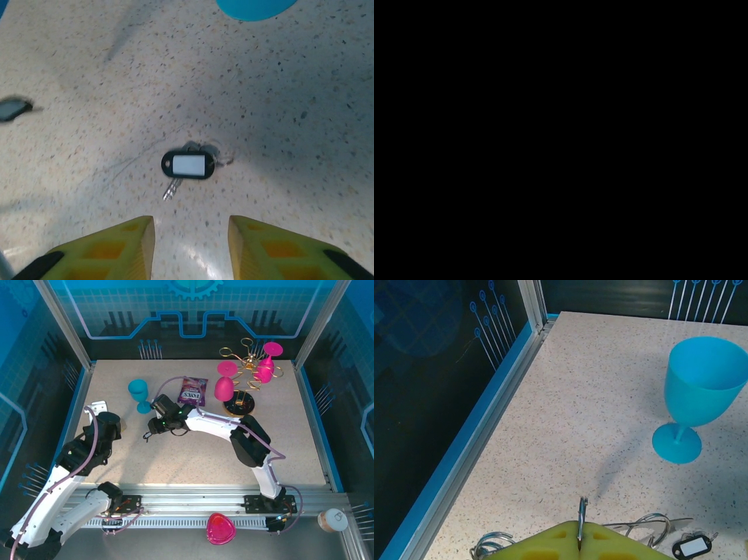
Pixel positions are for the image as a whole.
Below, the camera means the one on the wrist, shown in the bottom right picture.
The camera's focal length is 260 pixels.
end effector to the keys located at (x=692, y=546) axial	17 centimetres
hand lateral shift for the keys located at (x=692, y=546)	right by 14 centimetres
